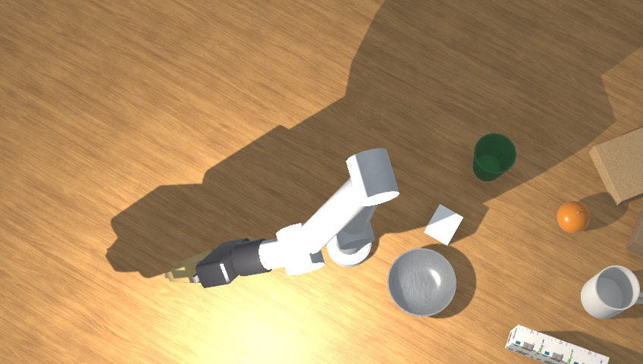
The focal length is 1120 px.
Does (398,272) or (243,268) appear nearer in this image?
(243,268)

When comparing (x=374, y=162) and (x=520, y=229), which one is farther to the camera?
(x=520, y=229)

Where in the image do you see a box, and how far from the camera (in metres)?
(550, 348), 2.144 metres

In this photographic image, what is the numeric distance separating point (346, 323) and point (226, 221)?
32.3 centimetres

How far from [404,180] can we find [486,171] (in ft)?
0.610

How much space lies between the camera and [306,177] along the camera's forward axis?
2323mm

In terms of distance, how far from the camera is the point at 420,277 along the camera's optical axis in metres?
2.266

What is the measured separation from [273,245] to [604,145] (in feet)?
2.545

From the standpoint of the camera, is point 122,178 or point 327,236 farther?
point 122,178

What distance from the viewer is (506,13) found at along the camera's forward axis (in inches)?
95.64

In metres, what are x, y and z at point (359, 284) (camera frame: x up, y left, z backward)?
(-0.209, -0.076, -2.264)

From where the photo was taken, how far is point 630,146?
230.3 cm

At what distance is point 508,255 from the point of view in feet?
7.495

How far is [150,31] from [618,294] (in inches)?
44.35

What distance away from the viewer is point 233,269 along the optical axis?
1.993 m

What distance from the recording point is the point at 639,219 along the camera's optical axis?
2.278 metres

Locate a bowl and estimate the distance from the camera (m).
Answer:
(421,282), 2.263 m

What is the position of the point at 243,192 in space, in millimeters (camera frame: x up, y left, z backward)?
(-23, 163, -2312)

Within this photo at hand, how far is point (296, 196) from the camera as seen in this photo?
231.2 centimetres
